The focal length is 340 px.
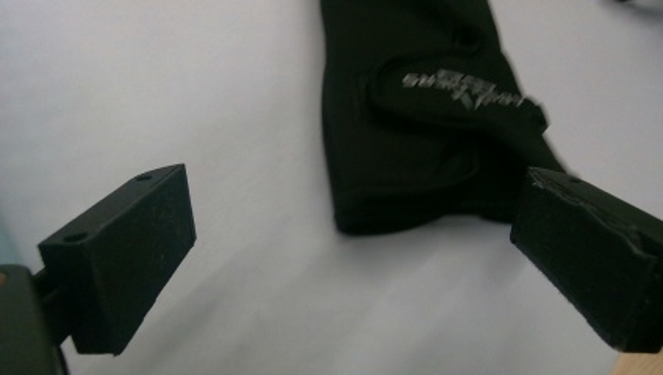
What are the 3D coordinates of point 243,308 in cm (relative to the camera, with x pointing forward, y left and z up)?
(12.0, 3.1, -4.3)

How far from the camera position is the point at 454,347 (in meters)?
0.119

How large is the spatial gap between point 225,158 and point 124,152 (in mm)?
43

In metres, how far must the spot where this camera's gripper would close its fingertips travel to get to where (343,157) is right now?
0.011

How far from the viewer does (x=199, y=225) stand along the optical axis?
0.132m

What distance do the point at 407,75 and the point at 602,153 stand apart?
0.119 meters

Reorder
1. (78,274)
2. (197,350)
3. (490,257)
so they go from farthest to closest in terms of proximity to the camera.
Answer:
(490,257) > (197,350) > (78,274)

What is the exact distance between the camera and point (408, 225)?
0.140 meters

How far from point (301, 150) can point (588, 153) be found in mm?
143

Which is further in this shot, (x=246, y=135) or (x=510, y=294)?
(x=246, y=135)

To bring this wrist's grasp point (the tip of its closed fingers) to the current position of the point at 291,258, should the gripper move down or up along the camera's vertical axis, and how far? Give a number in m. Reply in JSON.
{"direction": "down", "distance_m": 0.032}

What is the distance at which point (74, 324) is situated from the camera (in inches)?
2.24

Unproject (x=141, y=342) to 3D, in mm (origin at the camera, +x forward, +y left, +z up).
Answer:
(112, 63, -52)

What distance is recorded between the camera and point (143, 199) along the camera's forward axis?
0.067m

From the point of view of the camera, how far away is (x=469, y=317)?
0.125m

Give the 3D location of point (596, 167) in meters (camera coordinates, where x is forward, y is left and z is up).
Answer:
(0.164, -0.129, 0.010)

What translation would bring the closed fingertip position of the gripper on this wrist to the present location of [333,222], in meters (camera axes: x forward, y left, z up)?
(0.030, 0.004, -0.019)

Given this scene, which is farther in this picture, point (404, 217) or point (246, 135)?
point (246, 135)

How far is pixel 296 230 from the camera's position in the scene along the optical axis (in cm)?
13.5

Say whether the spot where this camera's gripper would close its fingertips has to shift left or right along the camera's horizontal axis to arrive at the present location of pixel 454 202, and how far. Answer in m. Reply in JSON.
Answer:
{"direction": "right", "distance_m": 0.040}

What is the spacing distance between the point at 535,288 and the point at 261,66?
0.160m

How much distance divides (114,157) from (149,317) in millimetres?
70

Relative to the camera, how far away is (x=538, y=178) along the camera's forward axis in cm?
7.4

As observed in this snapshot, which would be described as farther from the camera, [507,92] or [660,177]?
[660,177]

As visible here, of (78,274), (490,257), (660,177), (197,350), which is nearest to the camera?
(78,274)

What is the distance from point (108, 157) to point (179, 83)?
0.048 metres

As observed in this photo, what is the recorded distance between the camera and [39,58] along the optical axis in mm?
164
